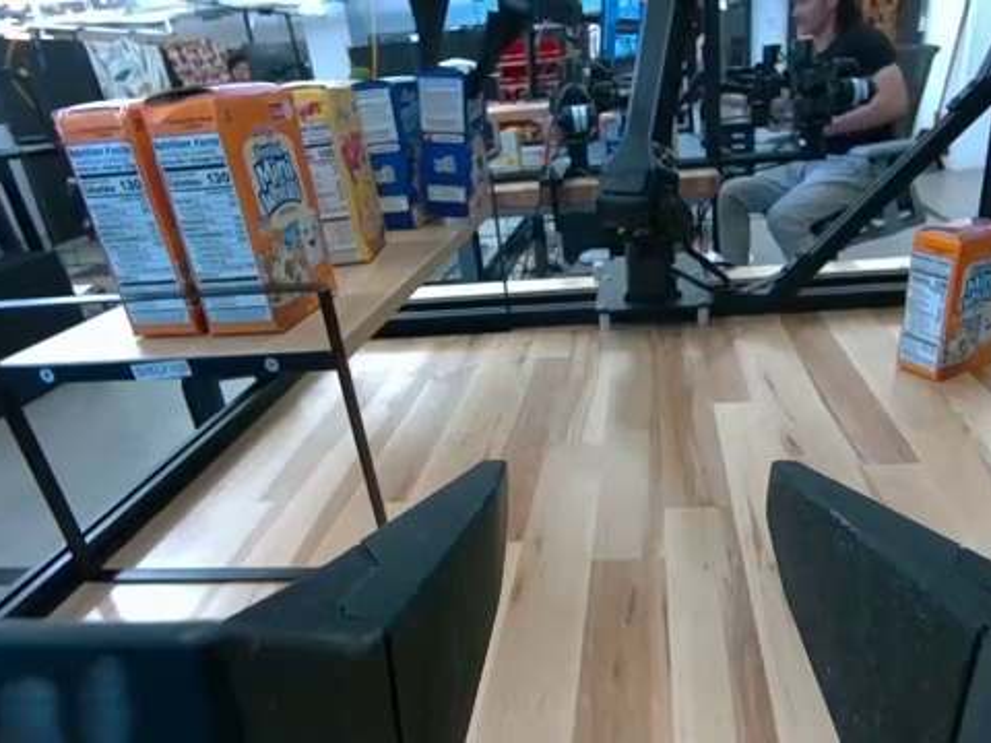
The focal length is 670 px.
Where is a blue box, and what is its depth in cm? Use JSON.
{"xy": [455, 162], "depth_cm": 57.6}
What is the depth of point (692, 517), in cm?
42.4
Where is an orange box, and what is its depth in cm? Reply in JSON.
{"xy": [961, 271], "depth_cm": 51.6}
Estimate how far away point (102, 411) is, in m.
2.75
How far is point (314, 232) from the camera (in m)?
0.40
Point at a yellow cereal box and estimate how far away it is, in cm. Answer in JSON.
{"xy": [323, 100], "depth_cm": 44.4}
